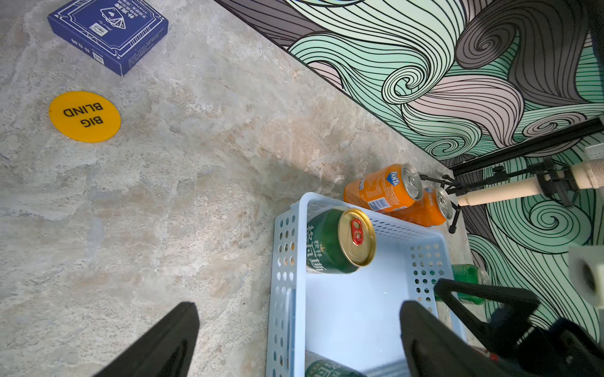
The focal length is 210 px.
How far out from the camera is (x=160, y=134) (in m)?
0.238

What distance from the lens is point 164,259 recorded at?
21.1 centimetres

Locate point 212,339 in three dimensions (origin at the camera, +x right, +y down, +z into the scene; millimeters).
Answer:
(-87, 141, 217)

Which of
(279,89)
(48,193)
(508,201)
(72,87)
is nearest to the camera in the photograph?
(48,193)

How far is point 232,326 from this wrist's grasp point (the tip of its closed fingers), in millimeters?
175

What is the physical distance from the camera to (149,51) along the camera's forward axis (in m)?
0.255

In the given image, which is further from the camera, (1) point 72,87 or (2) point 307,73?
(2) point 307,73

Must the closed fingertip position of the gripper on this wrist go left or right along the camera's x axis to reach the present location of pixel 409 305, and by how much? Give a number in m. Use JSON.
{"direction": "right", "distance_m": 0.047}

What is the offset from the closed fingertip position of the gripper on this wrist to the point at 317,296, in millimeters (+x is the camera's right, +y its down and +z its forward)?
(28, 88, 204)

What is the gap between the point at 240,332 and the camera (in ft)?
0.763

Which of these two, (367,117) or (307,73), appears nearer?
(307,73)

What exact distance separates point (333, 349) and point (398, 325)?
162 mm

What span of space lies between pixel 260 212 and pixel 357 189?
0.555 ft

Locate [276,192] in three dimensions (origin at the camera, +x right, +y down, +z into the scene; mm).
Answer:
(-31, 0, 307)

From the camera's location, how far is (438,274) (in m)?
0.394

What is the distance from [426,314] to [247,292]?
209mm

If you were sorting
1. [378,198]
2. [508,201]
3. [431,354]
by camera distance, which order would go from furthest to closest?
[508,201] > [378,198] > [431,354]

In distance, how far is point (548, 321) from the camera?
1.898 ft

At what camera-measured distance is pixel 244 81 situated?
0.326m

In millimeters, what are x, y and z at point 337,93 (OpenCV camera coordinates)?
(88, -206, 470)

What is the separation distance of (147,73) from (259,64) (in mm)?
170

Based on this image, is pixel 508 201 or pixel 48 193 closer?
pixel 48 193

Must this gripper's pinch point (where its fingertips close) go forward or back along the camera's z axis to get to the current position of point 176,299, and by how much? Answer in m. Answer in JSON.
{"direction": "forward", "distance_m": 0.113}

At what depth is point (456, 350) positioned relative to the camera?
2.57 inches

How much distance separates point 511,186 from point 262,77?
1.844 ft

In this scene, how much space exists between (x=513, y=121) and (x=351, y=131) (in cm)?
52.1

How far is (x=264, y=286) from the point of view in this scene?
0.262m
